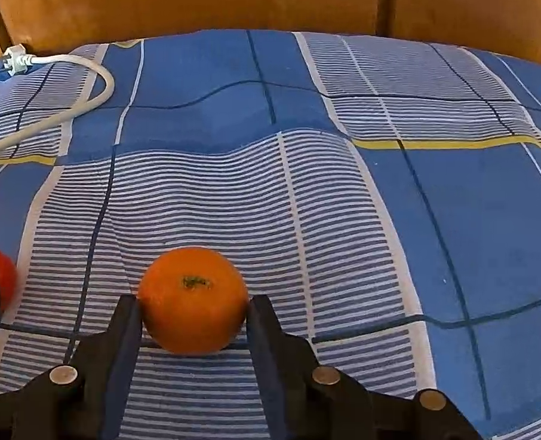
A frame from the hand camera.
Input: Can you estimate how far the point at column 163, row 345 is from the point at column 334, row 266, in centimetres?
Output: 7.1 cm
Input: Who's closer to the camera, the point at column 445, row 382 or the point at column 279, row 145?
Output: the point at column 445, row 382
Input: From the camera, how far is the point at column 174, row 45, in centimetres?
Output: 26.5 cm
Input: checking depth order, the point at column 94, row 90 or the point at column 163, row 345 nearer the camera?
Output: the point at column 163, row 345
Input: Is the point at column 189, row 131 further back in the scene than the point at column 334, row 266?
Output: yes
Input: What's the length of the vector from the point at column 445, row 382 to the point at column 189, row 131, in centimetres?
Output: 17.6 cm
